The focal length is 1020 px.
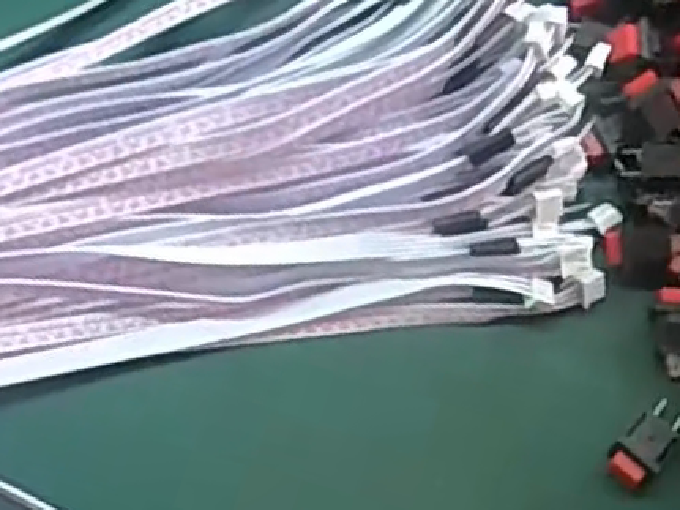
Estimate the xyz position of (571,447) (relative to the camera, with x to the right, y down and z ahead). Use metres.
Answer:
(0.067, 0.055, 0.292)

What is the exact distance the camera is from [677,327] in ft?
0.946

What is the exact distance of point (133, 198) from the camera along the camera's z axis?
0.305m

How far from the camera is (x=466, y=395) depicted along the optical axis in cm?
29.9

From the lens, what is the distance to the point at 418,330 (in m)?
0.306

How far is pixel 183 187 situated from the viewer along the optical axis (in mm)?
304

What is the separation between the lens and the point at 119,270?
0.314 meters

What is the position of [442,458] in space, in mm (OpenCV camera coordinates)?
(30, 58, 297)

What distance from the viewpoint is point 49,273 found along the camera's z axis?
31.3 centimetres

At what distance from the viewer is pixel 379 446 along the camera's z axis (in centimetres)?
30.2

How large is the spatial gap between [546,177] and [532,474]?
3.35 inches

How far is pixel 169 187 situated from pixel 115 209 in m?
0.017

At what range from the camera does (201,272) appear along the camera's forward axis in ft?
1.021

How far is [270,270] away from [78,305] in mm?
58

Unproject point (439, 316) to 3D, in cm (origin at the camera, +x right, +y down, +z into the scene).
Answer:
(3.0, 1.8, 30.5)
